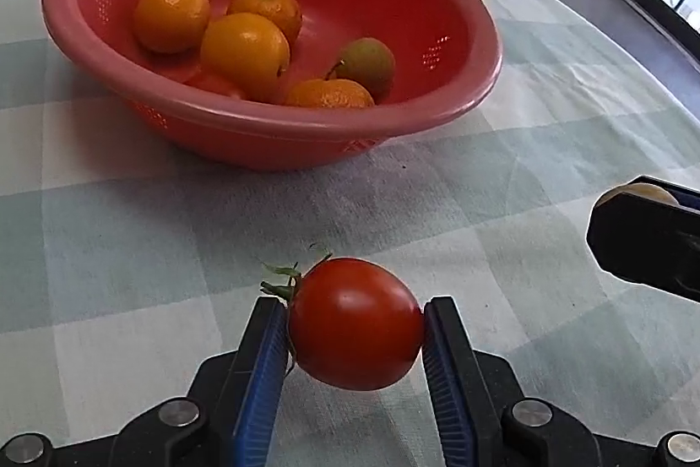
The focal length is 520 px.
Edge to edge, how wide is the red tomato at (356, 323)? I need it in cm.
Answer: 3.0 cm
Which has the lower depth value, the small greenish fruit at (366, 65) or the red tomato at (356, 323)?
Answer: the red tomato
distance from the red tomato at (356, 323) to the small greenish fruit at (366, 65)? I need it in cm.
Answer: 15.5 cm
